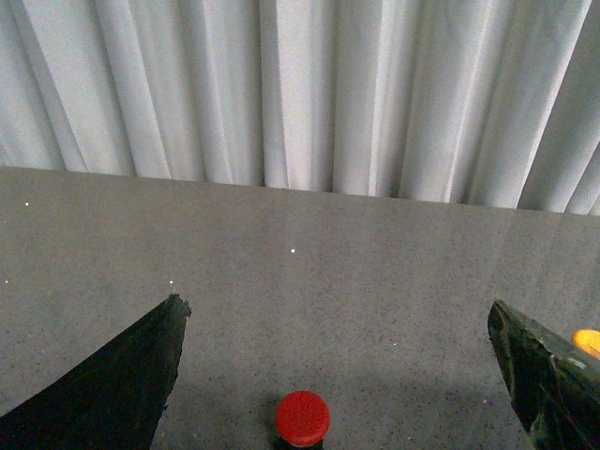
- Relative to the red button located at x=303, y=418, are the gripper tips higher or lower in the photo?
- higher
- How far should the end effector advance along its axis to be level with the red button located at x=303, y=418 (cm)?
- 8.0 cm
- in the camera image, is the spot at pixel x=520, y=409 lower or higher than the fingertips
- lower
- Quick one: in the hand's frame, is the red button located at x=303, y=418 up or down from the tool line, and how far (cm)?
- down by 17.1 cm
